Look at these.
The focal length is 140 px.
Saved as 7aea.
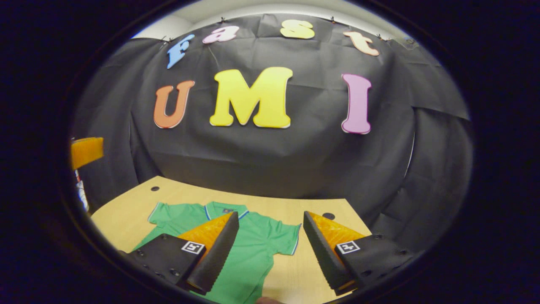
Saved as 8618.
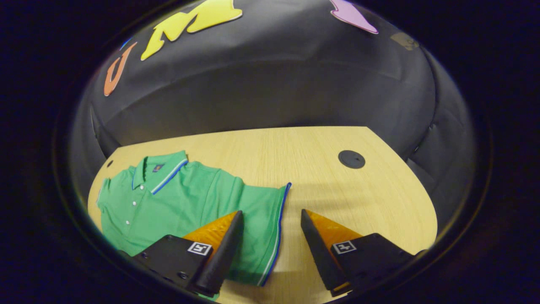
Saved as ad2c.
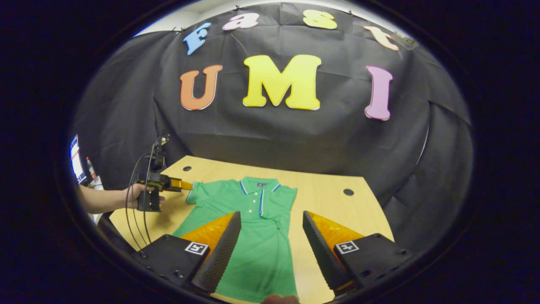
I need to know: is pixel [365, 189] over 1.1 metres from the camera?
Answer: no
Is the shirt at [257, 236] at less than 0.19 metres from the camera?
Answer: no
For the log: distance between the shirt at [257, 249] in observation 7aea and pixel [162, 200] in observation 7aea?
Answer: 0.475 metres
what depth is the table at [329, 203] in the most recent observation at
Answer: 0.477 metres
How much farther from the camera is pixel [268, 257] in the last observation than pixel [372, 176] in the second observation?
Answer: 0.094 metres
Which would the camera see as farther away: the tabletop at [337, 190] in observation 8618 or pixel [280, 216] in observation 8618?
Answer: the tabletop at [337, 190] in observation 8618
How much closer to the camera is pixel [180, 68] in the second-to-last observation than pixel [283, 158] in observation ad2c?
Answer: 0.473 metres
